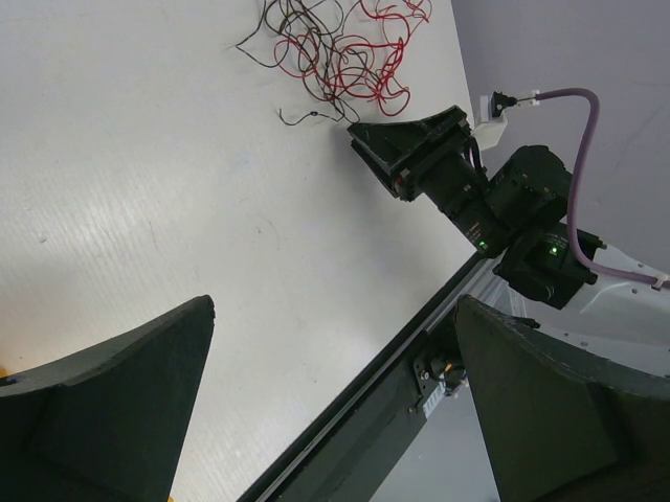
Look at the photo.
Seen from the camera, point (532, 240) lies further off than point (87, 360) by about 0.30 m.
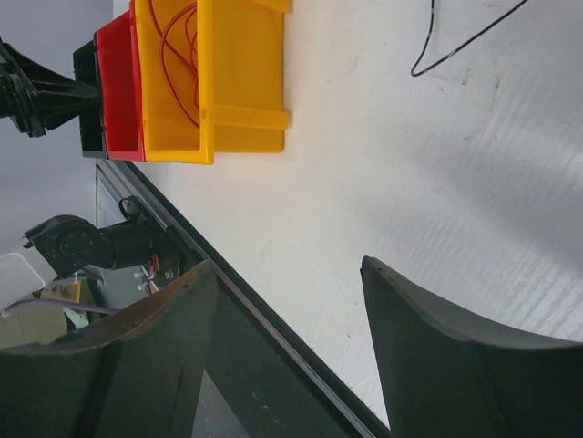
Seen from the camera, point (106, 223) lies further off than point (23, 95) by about 0.34 m.
